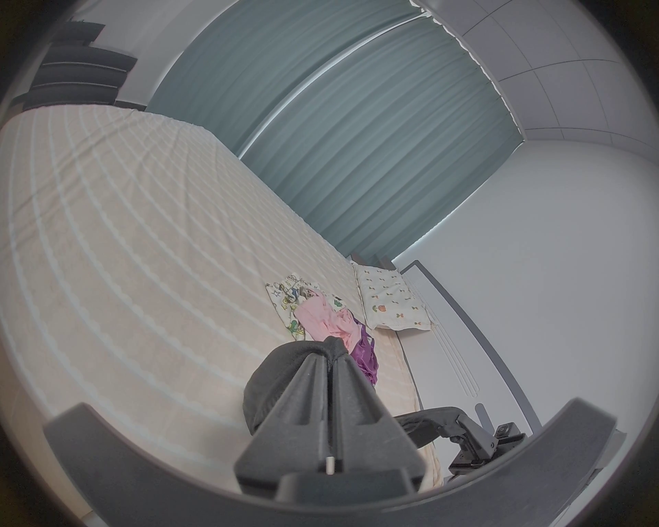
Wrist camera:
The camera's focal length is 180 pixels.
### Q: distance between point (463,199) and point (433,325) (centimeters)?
approx 140.9 cm

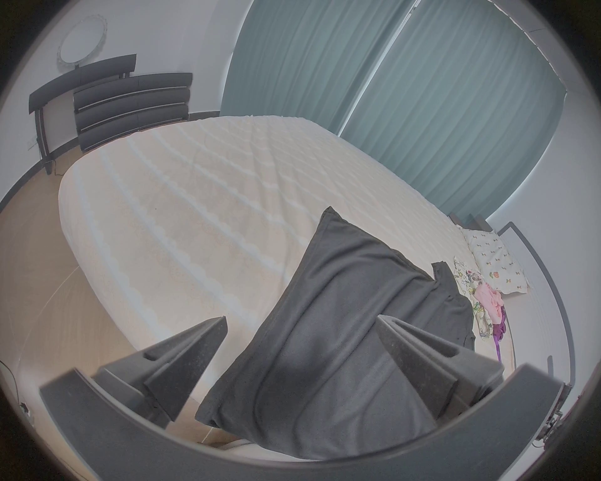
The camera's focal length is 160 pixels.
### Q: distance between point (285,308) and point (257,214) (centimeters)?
approx 16.6 cm

